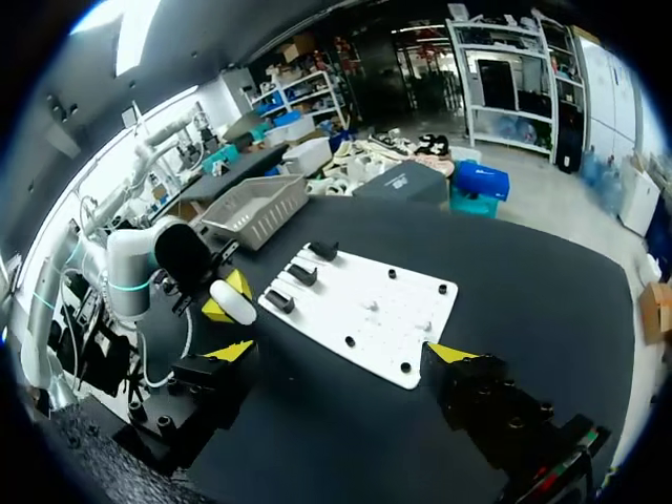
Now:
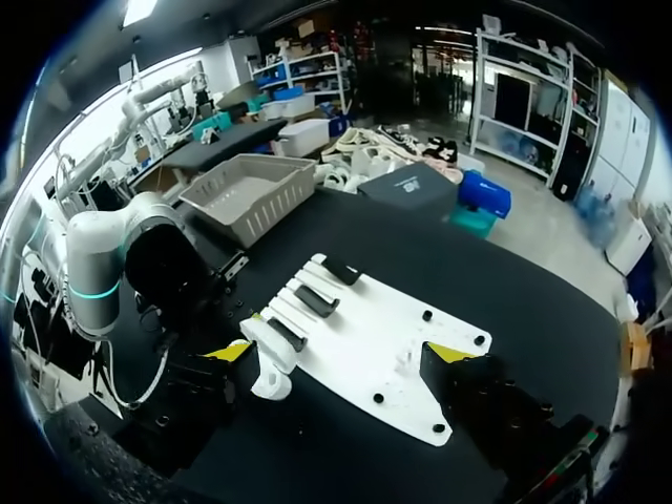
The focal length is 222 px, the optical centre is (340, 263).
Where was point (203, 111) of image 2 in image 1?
[209, 147]
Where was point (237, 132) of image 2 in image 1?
[245, 161]
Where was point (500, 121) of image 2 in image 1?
[492, 107]
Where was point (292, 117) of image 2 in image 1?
[295, 140]
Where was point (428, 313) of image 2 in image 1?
[392, 271]
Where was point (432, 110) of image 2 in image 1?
[430, 111]
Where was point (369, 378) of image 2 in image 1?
[342, 326]
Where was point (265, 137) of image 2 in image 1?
[271, 162]
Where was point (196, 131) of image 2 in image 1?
[207, 165]
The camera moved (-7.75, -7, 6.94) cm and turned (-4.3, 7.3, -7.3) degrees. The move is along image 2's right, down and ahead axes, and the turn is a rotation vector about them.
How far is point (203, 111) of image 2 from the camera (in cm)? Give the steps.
Same point in image 1: (209, 147)
Lens distortion: too large to triangulate
Estimated depth ≈ 92.9 cm
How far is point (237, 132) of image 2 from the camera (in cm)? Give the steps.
Same point in image 1: (245, 161)
Lens distortion: too large to triangulate
Estimated depth ≈ 124.0 cm
